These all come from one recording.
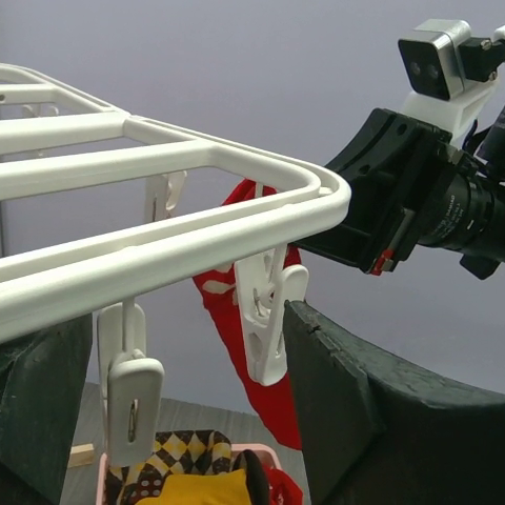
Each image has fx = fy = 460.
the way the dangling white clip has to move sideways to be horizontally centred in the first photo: right.
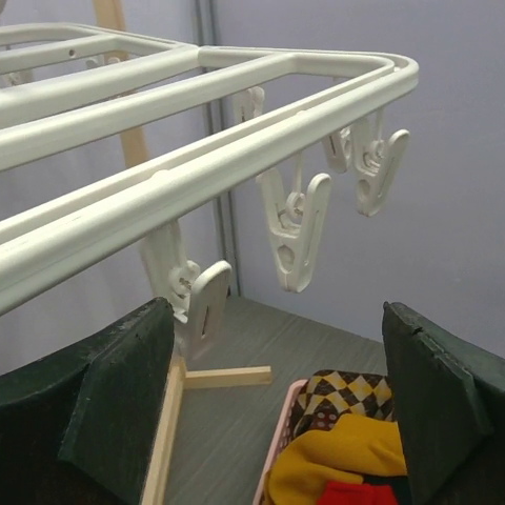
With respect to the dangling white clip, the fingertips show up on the left side of the frame.
